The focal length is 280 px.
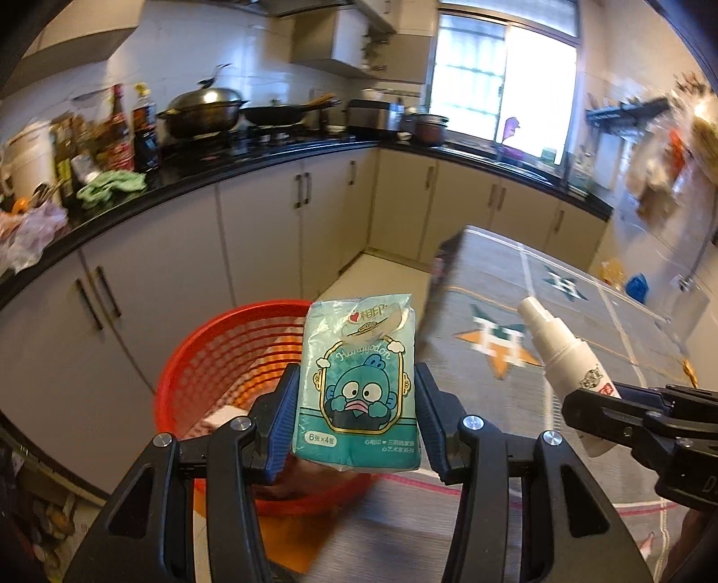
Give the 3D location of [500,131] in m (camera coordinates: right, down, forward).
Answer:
(1.044, -1.219, 1.539)

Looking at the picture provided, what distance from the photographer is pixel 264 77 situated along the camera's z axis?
3.518 feet

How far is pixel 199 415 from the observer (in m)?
0.219

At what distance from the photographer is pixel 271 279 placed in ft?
3.285

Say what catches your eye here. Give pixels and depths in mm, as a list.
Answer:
- teal tissue pack (359, 386): 107 mm
- red basket (216, 359): 251 mm
- black counter (269, 153): 745 mm

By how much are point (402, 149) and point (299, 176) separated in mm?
799

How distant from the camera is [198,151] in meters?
0.744

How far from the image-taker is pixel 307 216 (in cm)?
107.2

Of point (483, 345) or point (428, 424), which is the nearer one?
point (428, 424)

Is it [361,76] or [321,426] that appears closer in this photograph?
[321,426]

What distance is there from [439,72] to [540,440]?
2.363 m

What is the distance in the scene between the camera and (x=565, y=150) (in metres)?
1.341

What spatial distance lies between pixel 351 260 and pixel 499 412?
1.626 m

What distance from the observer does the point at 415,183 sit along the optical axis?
1.485 meters

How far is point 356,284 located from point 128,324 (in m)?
1.233

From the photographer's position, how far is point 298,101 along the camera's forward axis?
4.586ft

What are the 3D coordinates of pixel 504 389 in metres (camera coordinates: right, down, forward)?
(0.136, 0.085, 0.219)

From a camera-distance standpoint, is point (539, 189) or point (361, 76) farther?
point (361, 76)
